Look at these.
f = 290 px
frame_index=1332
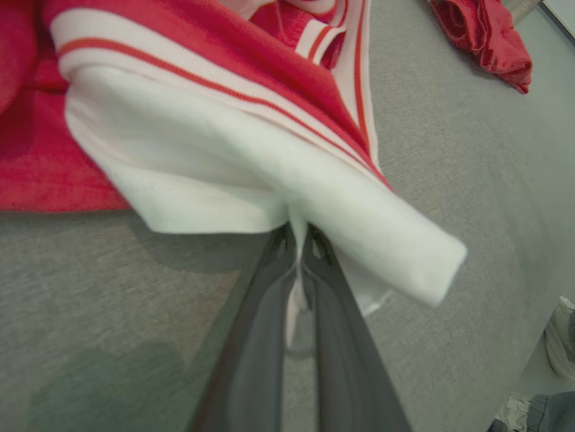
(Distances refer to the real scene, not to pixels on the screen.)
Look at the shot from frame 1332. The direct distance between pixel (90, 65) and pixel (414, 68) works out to 9.5 inches.
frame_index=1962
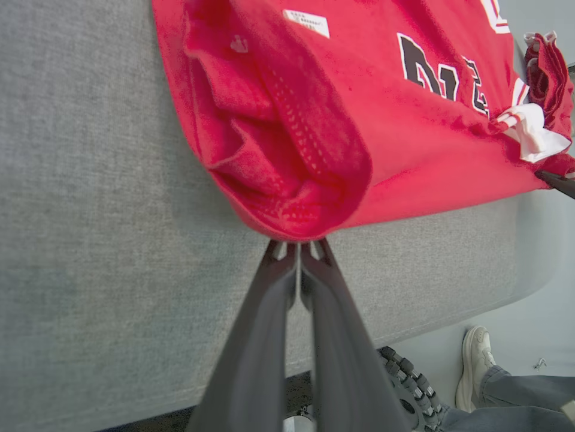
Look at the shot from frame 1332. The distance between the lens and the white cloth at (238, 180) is 3.9 inches.
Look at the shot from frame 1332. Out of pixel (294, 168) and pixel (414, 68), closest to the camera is pixel (294, 168).
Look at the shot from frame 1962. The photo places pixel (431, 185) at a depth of 7.8 inches.
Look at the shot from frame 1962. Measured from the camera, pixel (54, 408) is 3.9 inches away.
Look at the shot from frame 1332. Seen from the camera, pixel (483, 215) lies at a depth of 8.3 inches.
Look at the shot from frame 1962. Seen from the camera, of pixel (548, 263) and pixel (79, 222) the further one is pixel (548, 263).
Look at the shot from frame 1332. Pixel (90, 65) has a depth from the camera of 3.2 inches.
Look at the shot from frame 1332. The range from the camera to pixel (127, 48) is 3.2 inches.
